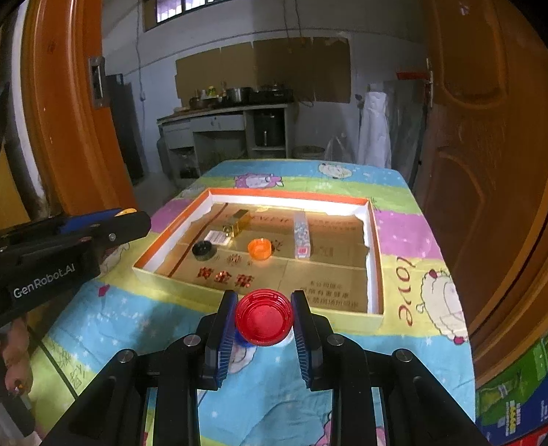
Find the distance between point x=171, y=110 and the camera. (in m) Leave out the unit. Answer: 2.20
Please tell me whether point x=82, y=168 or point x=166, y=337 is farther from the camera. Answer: point x=82, y=168
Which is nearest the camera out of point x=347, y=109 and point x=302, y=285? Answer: point x=302, y=285
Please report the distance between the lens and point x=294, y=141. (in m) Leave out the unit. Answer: 2.07
